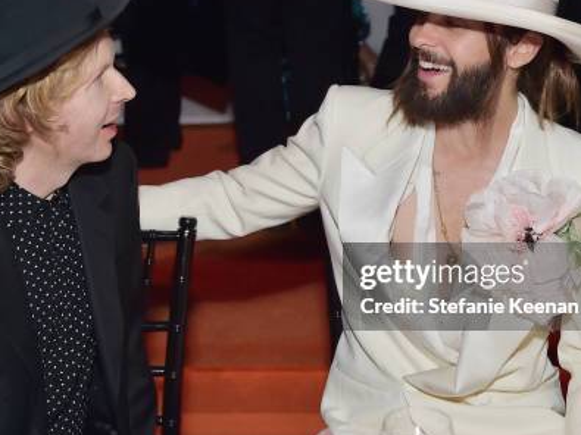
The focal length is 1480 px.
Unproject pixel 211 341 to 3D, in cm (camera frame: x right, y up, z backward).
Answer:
(-23, -36, -425)

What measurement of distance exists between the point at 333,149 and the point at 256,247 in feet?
6.71

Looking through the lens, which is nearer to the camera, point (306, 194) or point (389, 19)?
point (306, 194)

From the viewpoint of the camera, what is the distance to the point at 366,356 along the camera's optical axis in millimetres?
2830

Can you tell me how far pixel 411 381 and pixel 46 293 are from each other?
694 millimetres

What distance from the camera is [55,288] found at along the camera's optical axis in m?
2.63

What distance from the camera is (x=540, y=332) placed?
8.97 feet

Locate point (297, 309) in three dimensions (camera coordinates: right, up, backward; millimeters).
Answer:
(22, -277, -4477)

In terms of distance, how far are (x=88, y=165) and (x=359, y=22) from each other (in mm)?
3301

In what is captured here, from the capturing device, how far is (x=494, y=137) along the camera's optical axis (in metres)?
2.91

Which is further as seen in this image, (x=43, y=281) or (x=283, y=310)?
(x=283, y=310)

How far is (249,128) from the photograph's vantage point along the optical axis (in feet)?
15.4

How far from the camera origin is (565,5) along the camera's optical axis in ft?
15.3

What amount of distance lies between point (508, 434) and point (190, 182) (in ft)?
2.52

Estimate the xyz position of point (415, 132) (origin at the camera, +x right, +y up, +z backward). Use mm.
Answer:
(245, 165, -2901)

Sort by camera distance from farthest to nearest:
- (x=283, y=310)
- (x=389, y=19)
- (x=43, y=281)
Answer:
(x=389, y=19) > (x=283, y=310) > (x=43, y=281)

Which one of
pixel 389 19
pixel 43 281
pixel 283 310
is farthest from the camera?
pixel 389 19

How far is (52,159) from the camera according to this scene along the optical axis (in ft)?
8.47

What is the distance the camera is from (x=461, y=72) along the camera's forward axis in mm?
2857

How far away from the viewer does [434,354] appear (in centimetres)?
277

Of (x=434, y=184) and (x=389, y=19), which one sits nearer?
(x=434, y=184)

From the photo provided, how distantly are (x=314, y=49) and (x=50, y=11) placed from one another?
219 centimetres

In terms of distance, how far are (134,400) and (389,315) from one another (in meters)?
0.50
